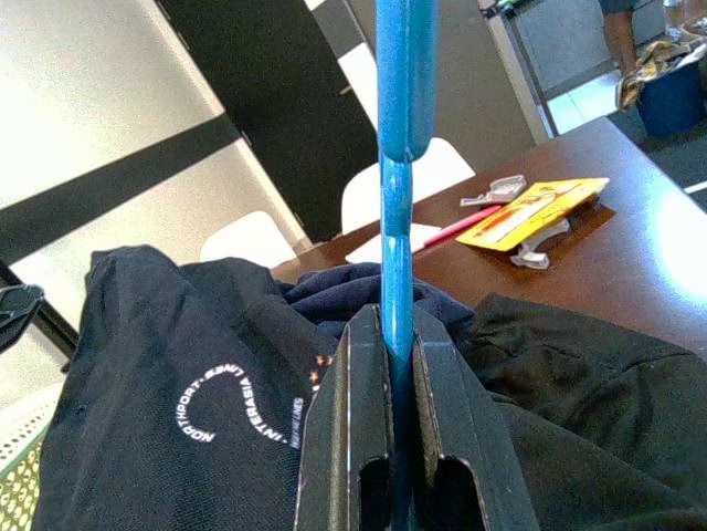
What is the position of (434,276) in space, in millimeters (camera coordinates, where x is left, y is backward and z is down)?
(-88, -474, 18)

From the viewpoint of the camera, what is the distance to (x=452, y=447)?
0.212 feet

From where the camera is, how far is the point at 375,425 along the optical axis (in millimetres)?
69

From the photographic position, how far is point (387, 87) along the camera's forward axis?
0.083 meters

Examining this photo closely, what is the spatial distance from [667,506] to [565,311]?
14.5cm

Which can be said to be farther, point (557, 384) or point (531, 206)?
point (531, 206)

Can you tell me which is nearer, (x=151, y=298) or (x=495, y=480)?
(x=495, y=480)

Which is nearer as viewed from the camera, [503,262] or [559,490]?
[559,490]

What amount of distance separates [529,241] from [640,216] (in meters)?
0.089

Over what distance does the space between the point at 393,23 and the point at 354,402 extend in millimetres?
66

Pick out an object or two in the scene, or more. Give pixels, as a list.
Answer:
- blue hanger (394, 111)

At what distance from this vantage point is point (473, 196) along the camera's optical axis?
23.68 inches

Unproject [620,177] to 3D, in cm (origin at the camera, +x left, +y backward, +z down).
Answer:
(-26.5, -43.8, -8.0)

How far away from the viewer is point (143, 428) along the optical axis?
18.9 cm

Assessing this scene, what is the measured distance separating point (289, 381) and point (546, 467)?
4.41 inches

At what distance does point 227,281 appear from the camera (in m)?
0.274

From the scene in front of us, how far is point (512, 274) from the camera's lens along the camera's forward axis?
1.298 ft

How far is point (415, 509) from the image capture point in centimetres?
7.6
